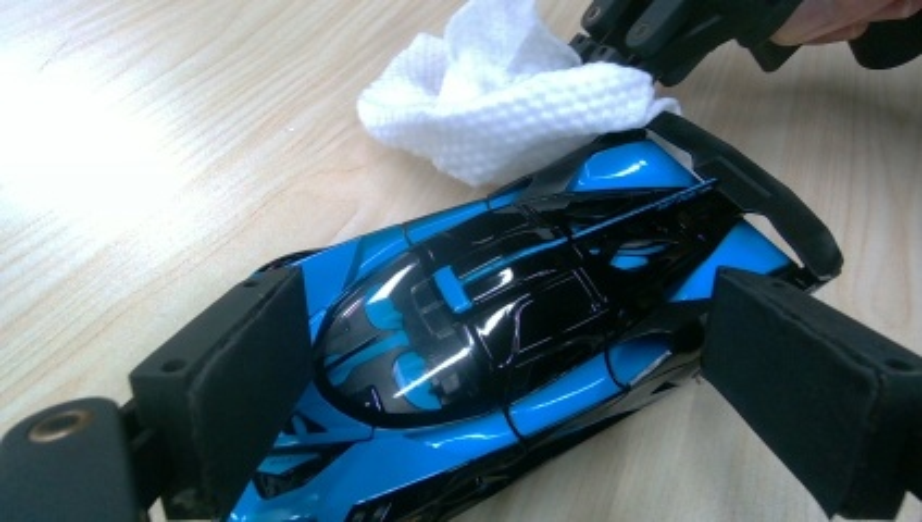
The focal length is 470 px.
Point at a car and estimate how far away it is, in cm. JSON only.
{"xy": [507, 312], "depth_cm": 9.5}
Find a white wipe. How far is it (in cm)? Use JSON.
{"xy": [486, 101], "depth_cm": 12.8}
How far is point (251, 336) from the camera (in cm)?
6.7
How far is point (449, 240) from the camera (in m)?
0.108
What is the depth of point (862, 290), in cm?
14.1
